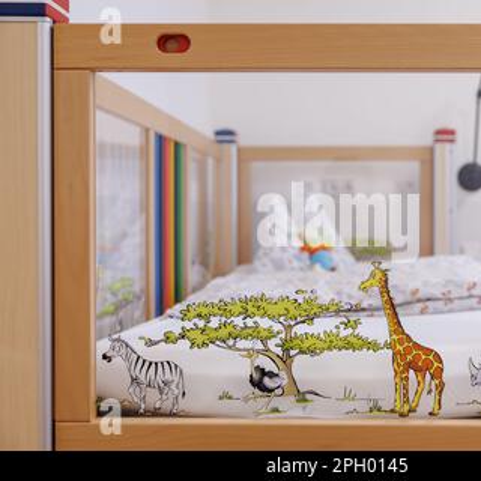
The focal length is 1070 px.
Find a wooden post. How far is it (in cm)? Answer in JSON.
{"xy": [75, 245], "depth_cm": 178.2}
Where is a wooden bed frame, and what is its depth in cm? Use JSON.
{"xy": [338, 56], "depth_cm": 177.4}
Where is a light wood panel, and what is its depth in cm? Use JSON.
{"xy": [343, 47], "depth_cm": 177.5}
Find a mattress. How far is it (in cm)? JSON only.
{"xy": [353, 367], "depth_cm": 184.5}
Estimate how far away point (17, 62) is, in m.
1.747
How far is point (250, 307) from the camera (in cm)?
183.1
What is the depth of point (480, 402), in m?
1.837
